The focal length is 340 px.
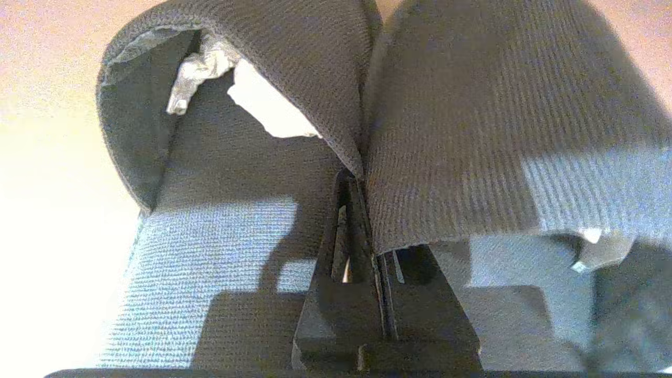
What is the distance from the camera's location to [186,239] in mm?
125

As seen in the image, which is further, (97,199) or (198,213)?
(97,199)

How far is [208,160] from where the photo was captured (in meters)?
0.137

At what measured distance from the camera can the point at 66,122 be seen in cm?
16.6

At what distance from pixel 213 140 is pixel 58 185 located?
0.085 m

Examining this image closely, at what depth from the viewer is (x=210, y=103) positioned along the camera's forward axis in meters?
0.145

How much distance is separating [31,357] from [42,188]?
74 millimetres

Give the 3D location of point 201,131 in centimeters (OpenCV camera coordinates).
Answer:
(-5.7, -2.4, 14.2)

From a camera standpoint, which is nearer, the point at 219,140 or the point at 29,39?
the point at 219,140

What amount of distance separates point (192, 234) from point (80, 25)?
0.466ft

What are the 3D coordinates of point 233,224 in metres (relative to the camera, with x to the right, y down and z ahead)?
(-0.038, 0.013, 0.126)

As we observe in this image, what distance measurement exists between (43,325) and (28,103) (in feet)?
0.351

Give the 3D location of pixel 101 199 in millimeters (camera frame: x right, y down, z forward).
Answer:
(-112, 4, 160)

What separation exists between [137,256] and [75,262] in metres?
0.050

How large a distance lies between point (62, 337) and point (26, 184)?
0.241 feet

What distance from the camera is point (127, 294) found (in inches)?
4.67

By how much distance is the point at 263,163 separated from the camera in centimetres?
13.5

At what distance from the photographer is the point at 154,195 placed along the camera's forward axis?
0.135 meters

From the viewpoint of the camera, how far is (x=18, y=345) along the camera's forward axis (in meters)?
0.138

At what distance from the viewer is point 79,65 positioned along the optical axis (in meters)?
0.173
